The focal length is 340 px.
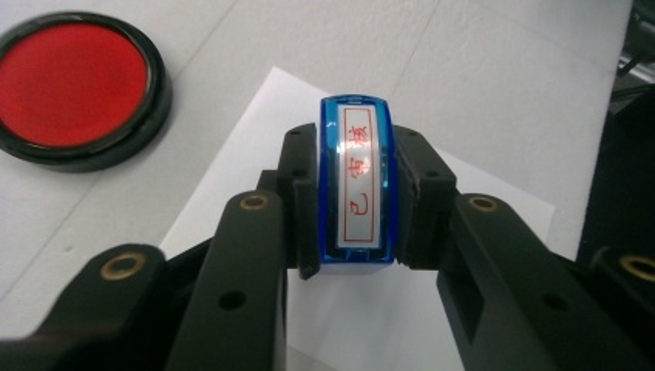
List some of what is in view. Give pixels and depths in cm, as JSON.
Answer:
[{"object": "blue stamp", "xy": [357, 186], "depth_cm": 9.9}, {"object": "white paper sheet", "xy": [254, 139], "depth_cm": 14.7}]

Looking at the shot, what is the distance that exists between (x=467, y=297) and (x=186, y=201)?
10.9 centimetres

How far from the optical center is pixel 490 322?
0.061 m

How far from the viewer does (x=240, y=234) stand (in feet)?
0.224

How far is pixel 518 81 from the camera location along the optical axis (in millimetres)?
177

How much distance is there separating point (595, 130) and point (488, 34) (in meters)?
0.076

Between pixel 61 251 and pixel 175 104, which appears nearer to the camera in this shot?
pixel 61 251

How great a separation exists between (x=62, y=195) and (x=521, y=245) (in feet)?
0.511

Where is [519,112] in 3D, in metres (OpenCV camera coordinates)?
(0.099, -0.038, 0.171)

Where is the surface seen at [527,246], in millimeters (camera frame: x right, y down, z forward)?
(39, 12, 65)

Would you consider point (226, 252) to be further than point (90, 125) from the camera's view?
No

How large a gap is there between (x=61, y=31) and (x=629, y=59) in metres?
1.360

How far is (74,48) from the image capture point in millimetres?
136

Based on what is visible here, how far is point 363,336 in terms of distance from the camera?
0.130 meters

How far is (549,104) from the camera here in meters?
0.175

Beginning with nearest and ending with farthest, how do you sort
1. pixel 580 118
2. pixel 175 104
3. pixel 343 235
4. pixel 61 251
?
1. pixel 343 235
2. pixel 61 251
3. pixel 175 104
4. pixel 580 118

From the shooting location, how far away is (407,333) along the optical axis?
132 mm

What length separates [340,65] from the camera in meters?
0.165
